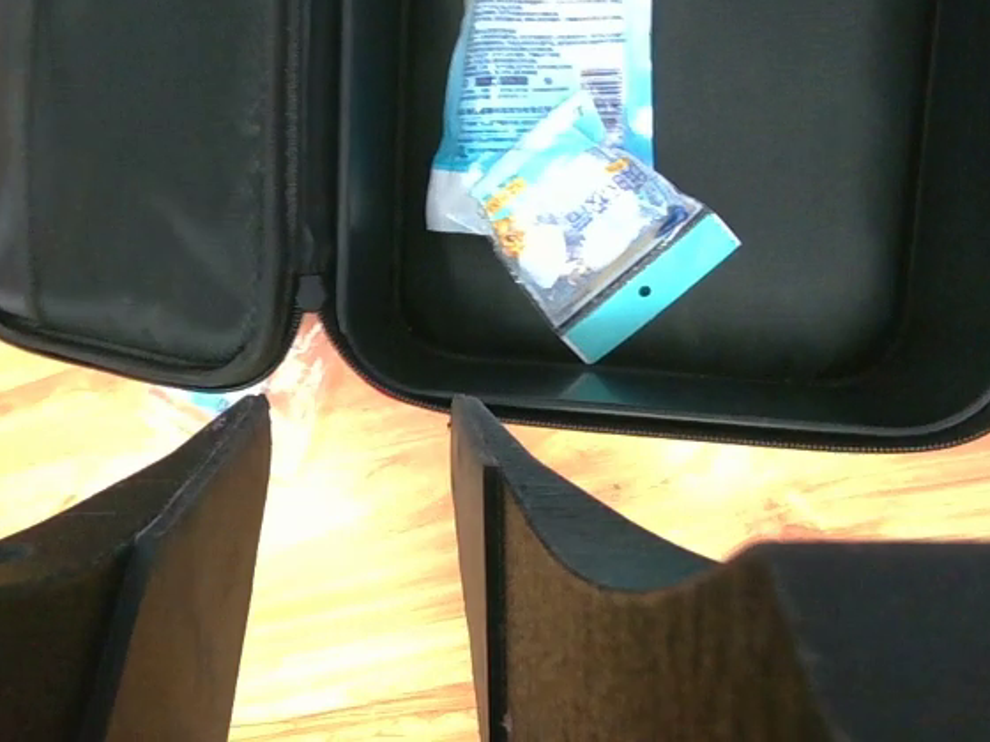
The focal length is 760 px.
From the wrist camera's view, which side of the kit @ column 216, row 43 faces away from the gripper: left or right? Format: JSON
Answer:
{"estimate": "left"}
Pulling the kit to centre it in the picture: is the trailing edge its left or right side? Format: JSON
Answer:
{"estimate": "left"}
